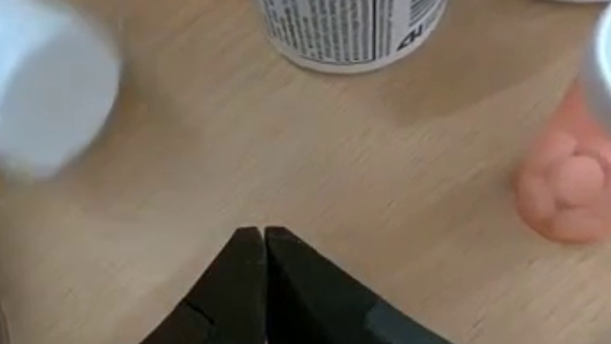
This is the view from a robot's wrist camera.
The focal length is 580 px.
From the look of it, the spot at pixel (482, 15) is 15.4 centimetres from the camera.
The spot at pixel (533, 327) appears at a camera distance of 13.0 centimetres.
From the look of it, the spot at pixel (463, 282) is 13.4 centimetres from the camera.
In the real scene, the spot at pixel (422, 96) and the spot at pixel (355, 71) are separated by 1.8 centimetres, point to point.
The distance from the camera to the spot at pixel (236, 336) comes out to 6.5 centimetres.
